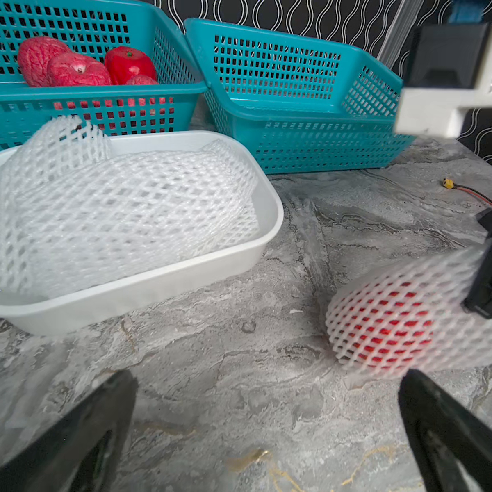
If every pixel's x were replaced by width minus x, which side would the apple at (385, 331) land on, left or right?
Left
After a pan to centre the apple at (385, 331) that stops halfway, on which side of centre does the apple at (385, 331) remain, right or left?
Right
